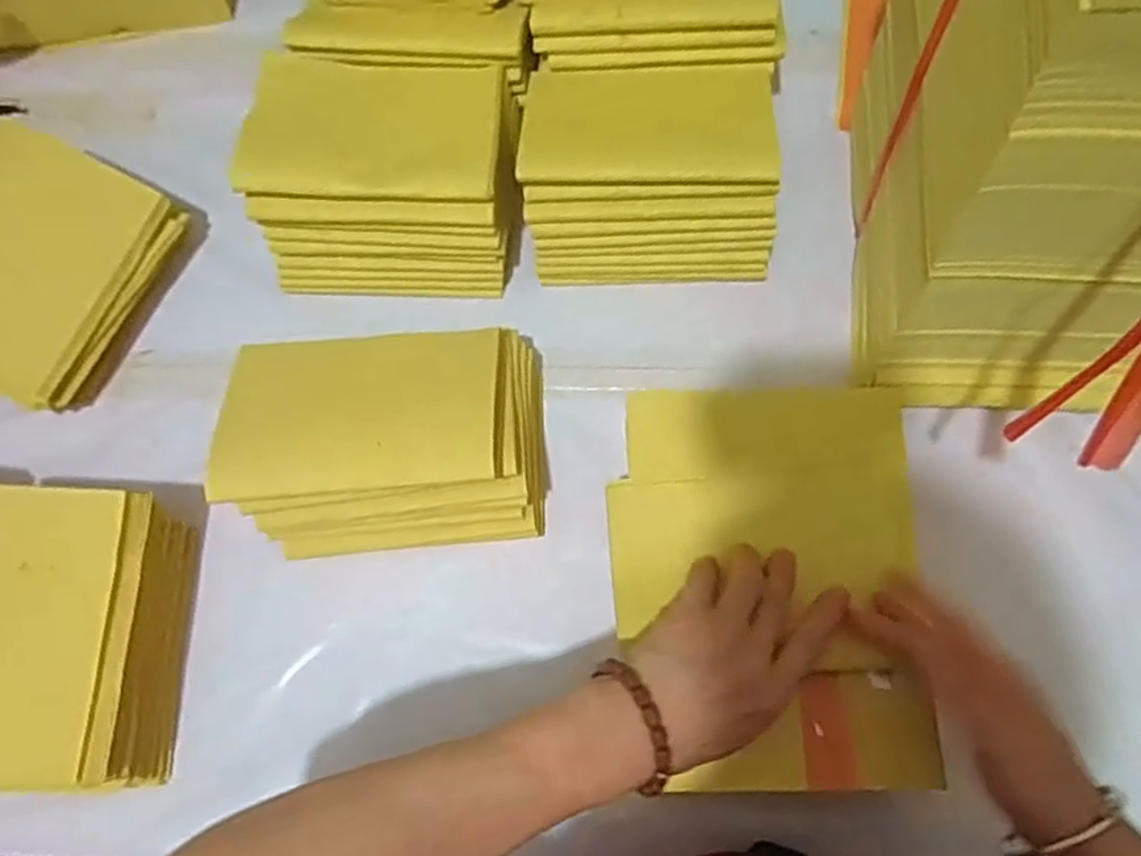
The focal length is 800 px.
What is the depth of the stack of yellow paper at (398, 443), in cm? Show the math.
Edges: (208, 458), (544, 432)
Real span: about 20.8 cm
Span in the image = sqrt((544 - 208)^2 + (458 - 432)^2) = 337 px
Distance = focal length * real span / span in the image = 800 * 20.8 / 337 = 49.4 cm
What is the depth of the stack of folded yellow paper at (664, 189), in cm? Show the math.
Edges: (516, 175), (781, 175)
Real span: about 17.3 cm
Span in the image = 781 - 516 = 265 px
Distance = focal length * real span / span in the image = 800 * 17.3 / 265 = 52.2 cm
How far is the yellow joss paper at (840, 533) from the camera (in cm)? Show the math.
Edges: (775, 386), (775, 793)
Real span: about 23.0 cm
Span in the image = 793 - 386 = 407 px
Distance = focal length * real span / span in the image = 800 * 23.0 / 407 = 45.2 cm
